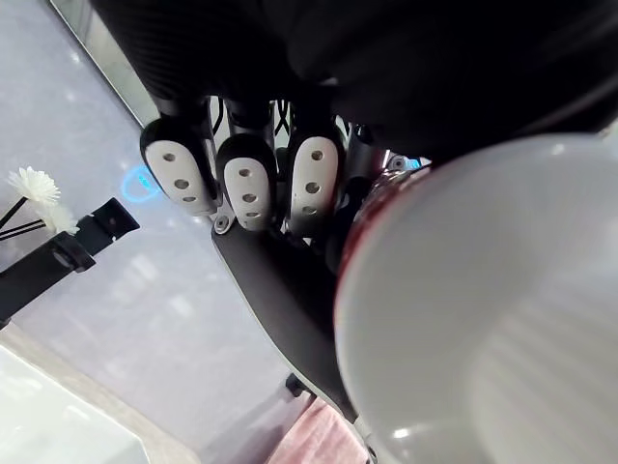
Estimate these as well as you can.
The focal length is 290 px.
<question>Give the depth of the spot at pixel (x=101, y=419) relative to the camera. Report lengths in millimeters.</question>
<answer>about 364 millimeters</answer>
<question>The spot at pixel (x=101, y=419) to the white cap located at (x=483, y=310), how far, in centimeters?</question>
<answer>about 48.6 centimeters</answer>
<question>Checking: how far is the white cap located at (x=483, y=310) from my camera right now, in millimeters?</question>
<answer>about 50 millimeters</answer>
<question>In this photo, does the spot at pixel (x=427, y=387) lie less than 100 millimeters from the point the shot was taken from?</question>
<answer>yes</answer>
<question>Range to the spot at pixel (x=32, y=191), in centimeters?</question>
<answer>about 33.2 centimeters</answer>
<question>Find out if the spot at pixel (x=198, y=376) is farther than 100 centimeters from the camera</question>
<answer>no</answer>
